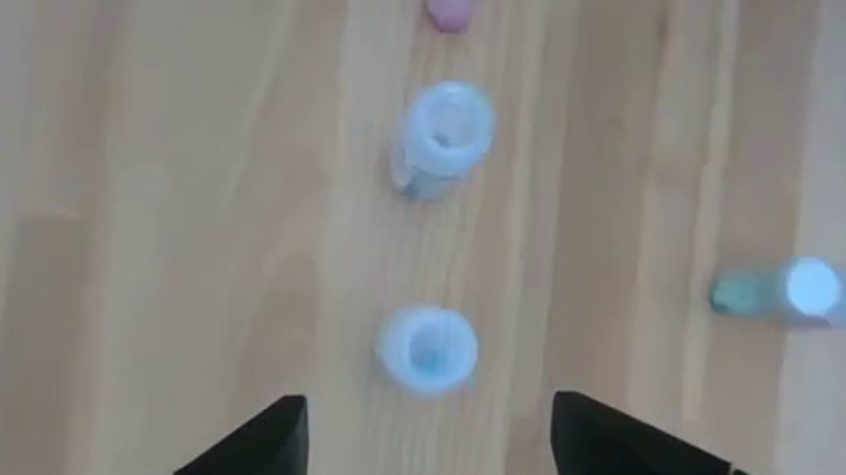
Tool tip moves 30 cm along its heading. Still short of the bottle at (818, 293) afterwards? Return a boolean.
False

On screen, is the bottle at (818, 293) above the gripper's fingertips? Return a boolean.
True.

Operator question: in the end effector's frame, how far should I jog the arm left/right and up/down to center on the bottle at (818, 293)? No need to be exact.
20 cm to the right, 3 cm down.

